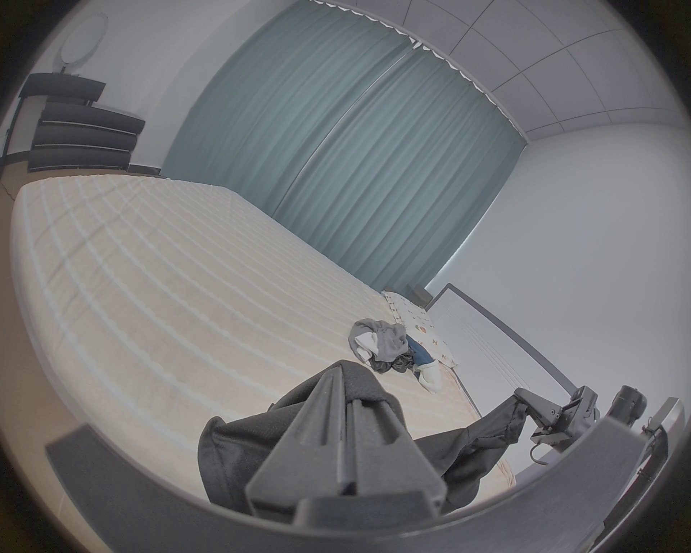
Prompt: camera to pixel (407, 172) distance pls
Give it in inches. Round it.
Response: ~61 inches

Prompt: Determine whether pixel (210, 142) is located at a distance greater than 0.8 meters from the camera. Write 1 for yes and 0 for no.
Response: 1

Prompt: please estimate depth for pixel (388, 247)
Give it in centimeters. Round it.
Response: ~179 centimeters

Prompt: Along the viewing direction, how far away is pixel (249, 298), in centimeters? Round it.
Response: ~50 centimeters

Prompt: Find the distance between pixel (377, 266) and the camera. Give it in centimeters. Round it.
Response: ~185 centimeters

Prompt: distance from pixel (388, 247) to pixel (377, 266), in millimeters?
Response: ~225 millimeters

